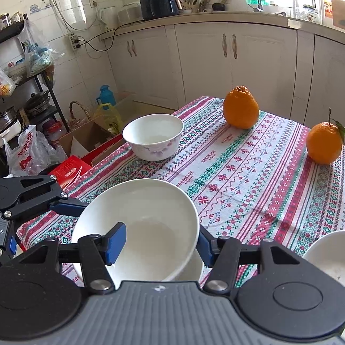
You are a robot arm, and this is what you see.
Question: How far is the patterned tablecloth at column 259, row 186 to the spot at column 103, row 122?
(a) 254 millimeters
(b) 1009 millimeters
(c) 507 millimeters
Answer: b

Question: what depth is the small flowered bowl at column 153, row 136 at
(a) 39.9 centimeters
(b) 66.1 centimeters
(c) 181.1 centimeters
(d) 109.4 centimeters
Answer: a

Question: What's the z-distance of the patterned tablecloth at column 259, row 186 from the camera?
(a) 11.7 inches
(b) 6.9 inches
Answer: a

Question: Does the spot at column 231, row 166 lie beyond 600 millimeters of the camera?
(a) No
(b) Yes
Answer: a

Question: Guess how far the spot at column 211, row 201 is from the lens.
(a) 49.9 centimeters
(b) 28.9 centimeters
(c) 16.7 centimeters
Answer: b

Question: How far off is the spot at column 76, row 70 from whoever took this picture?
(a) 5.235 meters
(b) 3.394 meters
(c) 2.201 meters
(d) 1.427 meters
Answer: d

